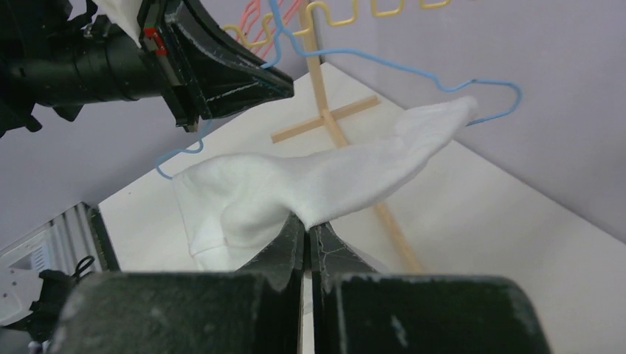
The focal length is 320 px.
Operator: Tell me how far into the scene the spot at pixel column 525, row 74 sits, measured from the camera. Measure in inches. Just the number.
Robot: 19
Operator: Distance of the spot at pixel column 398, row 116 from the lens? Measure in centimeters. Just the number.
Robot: 74
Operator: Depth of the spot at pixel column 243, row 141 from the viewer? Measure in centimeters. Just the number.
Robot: 78
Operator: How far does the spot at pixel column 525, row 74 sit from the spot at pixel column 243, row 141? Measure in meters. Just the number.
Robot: 0.58
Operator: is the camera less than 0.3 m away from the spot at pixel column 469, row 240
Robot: No
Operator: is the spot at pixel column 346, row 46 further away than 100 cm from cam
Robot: No
